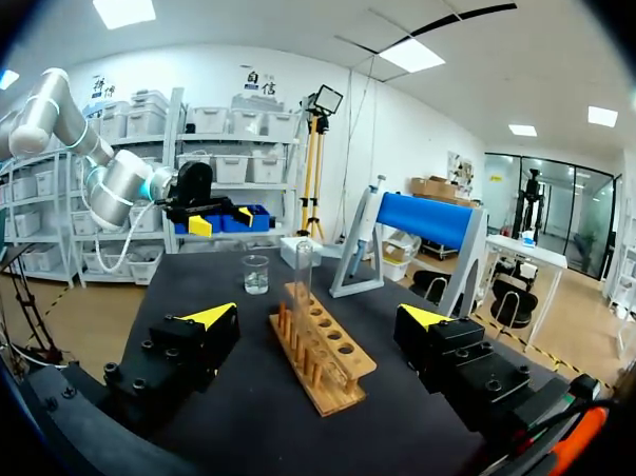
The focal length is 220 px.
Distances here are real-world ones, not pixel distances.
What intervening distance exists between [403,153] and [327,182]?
1.445 meters

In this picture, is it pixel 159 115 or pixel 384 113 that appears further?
pixel 384 113

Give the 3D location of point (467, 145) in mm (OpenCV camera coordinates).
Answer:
(3452, -2083, 3943)

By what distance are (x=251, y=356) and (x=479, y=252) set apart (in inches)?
16.09

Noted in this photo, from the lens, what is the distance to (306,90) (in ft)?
7.372

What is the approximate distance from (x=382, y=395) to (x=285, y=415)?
0.141 m

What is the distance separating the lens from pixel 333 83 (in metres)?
2.356

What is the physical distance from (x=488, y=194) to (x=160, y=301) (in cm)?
653.0

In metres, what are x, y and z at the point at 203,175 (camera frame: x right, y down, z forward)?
(-0.219, -0.118, 0.372)

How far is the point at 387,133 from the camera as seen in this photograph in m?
2.912

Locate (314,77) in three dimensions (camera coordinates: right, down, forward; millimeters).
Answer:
(-42, -1981, 2231)

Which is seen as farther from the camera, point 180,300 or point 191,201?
point 180,300

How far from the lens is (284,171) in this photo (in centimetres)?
231.1

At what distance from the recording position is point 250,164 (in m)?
1.771

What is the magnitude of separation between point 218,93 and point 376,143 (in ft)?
7.100

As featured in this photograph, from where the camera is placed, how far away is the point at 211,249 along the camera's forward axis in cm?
205.2

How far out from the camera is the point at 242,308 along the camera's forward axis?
1.517ft

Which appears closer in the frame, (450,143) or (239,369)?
(239,369)

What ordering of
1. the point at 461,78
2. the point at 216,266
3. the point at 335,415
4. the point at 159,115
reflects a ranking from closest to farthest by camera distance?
1. the point at 335,415
2. the point at 216,266
3. the point at 159,115
4. the point at 461,78

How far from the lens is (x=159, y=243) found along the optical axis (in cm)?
181.7

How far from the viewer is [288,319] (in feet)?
1.147

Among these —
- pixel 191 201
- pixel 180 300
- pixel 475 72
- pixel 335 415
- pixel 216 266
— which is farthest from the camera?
pixel 475 72

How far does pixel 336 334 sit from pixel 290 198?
2.239m
